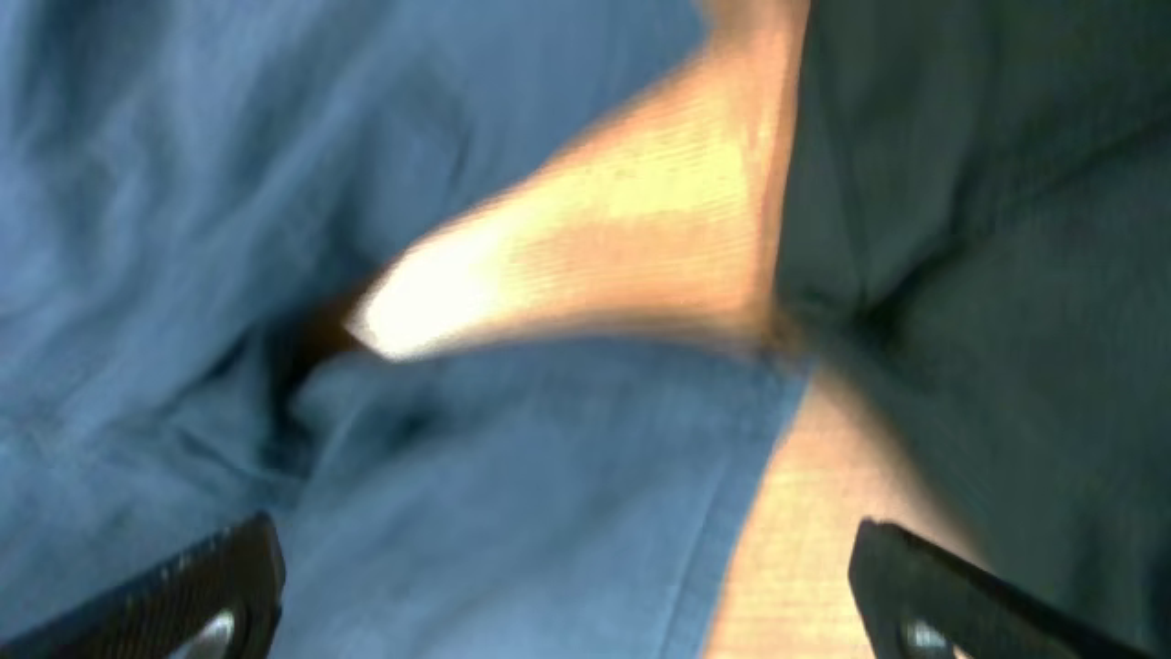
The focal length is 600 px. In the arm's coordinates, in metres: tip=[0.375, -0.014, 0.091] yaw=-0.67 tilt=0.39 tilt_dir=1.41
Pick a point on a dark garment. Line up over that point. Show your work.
Dark garment: pixel (505, 487)
Spot straight below the gripper: (642, 405)
Gap right in the picture ~ -0.049 m
Gap up in the picture ~ -0.034 m
Picture right, in the arm's axes = (cos(yaw), sin(yaw)) = (cos(-0.67), sin(-0.67)) = (0.784, -0.621)
Picture up, in the arm's axes = (-sin(yaw), cos(yaw)) = (0.621, 0.784)
Move = gap right * picture right + gap up * picture up = -0.049 * (0.784, -0.621) + (-0.034) * (0.621, 0.784) = (-0.060, 0.004) m
New position = tip + move = (0.375, -0.014) + (-0.060, 0.004) = (0.315, -0.010) m
Distance to move = sqrt((-0.060)**2 + 0.004**2) = 0.060 m
Already lined up (within 0.02 m)? 0.060 >= 0.02, so no
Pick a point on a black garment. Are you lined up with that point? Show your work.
Black garment: pixel (974, 271)
Spot straight below the gripper: (642, 405)
Gap right in the picture ~ 0.090 m
Gap up in the picture ~ 0.044 m
Picture right, in the arm's axes = (cos(yaw), sin(yaw)) = (cos(-0.67), sin(-0.67)) = (0.784, -0.621)
Picture up, in the arm's axes = (-sin(yaw), cos(yaw)) = (0.621, 0.784)
Move = gap right * picture right + gap up * picture up = 0.090 * (0.784, -0.621) + 0.044 * (0.621, 0.784) = (0.098, -0.021) m
New position = tip + move = (0.375, -0.014) + (0.098, -0.021) = (0.473, -0.035) m
Distance to move = sqrt(0.098**2 + (-0.021)**2) = 0.100 m
Lined up (within 0.02 m)? 0.100 >= 0.02, so no
